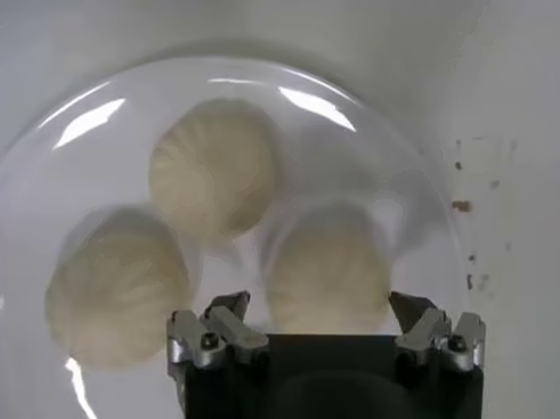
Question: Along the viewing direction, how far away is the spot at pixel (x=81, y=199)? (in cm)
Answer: 24.5 centimetres

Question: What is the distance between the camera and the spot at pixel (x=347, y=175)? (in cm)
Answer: 25.7 centimetres

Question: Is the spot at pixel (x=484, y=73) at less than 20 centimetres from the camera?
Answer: no

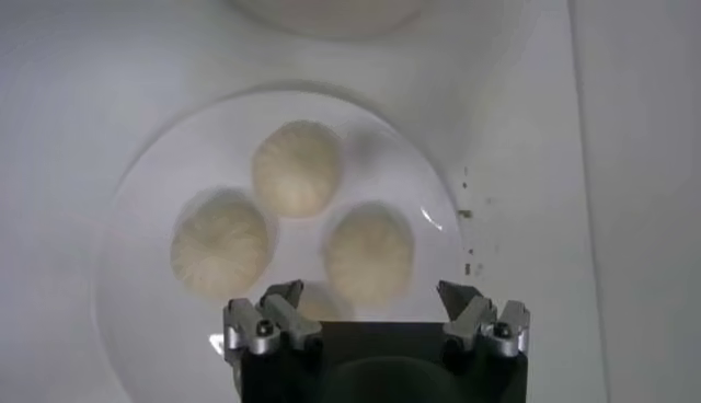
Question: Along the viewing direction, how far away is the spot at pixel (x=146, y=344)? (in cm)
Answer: 29.9 centimetres

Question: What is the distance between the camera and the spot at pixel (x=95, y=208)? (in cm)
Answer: 31.1 centimetres

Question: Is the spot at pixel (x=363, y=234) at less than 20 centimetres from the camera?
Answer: no

